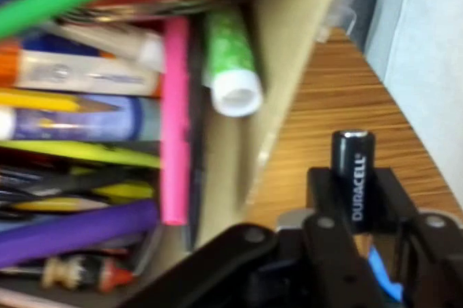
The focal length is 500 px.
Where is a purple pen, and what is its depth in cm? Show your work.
Position in the image: (26, 247)
Endpoints: (16, 228), (24, 261)
Apparent size = √((24 − 16)² + (261 − 228)²) = 34 px
Physical size ≈ 1.6 cm
Depth = focal length × physical size ÷ apparent size = 500 × 1.6 ÷ 34 = 23.5 cm
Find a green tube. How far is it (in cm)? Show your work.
Position in the image: (230, 52)
Endpoints: (207, 65), (254, 58)
Apparent size = √((254 − 207)² + (65 − 58)²) = 48 px
Physical size ≈ 2.1 cm
Depth = focal length × physical size ÷ apparent size = 500 × 2.1 ÷ 48 = 21.9 cm
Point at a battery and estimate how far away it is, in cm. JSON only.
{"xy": [353, 154], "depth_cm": 15.6}
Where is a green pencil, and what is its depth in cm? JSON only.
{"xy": [6, 25], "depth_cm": 17.4}
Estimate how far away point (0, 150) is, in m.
0.24
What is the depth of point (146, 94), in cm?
25.1
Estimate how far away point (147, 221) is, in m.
0.27
